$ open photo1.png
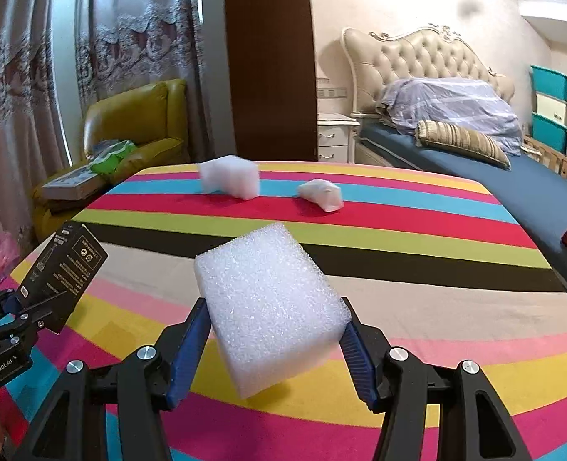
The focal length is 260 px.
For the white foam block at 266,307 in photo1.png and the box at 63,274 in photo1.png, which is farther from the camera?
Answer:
The box
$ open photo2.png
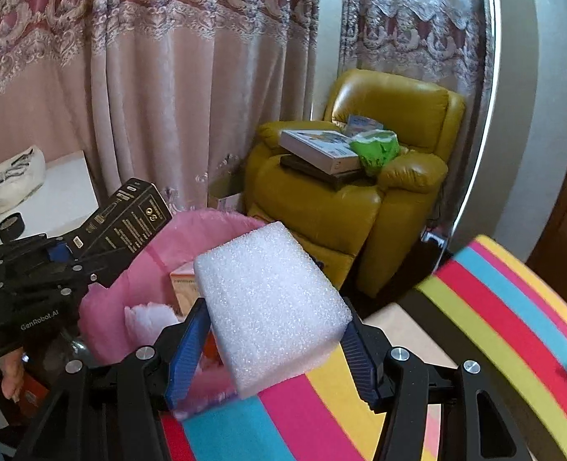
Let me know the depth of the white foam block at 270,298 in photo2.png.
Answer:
~4.0 inches
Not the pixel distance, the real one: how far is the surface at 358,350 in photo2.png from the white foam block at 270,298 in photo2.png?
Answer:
~1.6 inches
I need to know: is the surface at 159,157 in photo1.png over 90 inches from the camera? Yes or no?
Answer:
No
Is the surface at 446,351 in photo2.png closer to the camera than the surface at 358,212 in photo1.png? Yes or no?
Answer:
Yes
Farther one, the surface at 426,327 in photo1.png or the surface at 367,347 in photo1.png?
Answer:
The surface at 426,327 in photo1.png
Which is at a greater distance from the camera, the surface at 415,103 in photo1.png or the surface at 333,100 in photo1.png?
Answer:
The surface at 333,100 in photo1.png
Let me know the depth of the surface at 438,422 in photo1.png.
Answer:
~4.0 inches
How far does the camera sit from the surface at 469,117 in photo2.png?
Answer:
~45.1 inches
